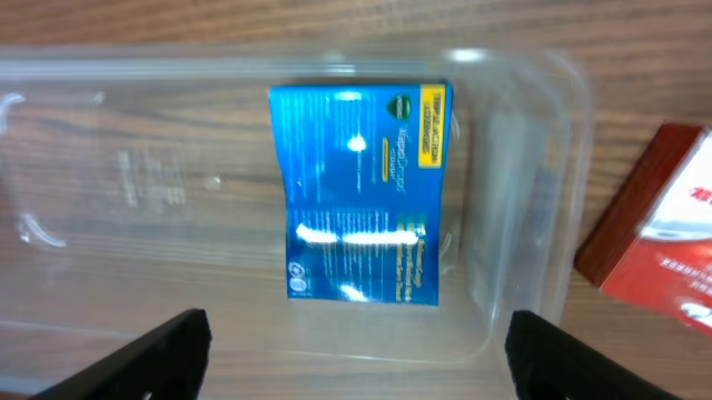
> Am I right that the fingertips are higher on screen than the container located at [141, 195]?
no
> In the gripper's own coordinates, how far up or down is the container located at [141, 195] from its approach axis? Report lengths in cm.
down 2.1 cm
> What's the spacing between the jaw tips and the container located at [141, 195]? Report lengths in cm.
approx. 19.2 cm
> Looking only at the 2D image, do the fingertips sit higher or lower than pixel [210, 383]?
higher
